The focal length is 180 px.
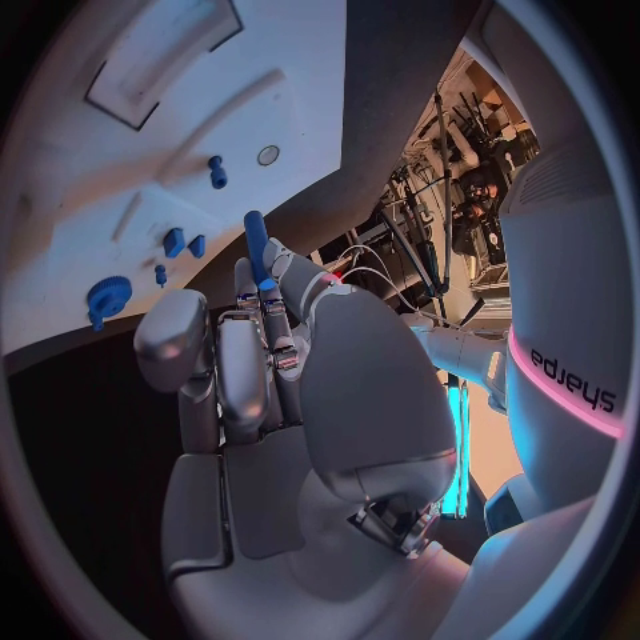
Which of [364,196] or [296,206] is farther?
[364,196]

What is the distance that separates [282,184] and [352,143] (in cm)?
10.6

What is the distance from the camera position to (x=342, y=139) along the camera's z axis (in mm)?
178

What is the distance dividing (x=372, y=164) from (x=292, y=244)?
0.263 m

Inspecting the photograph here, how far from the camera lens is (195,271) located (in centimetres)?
26.2

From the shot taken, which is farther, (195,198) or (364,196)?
(364,196)

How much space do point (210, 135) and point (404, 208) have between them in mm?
839

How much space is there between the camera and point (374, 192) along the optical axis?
40.2 cm

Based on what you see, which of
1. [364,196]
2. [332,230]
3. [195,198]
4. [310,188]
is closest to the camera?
[195,198]

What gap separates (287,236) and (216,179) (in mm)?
295

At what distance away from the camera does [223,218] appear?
7.60 inches

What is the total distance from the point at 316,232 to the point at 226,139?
1.297ft

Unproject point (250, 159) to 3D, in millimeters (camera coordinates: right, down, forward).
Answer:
(-61, -120, 136)

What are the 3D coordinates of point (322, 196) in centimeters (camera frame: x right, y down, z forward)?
(1.2, -18.2, 30.3)

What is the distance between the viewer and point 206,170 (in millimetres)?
115

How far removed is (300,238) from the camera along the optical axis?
1.483 feet

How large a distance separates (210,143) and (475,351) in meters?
0.518

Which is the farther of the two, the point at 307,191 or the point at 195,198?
the point at 307,191

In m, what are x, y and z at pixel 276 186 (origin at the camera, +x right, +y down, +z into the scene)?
(-0.049, -0.135, 0.201)

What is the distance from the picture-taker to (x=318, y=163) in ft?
0.659

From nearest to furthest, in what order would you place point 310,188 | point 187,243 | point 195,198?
1. point 195,198
2. point 187,243
3. point 310,188

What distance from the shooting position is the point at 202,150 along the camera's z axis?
0.314ft

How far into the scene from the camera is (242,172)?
0.146 meters
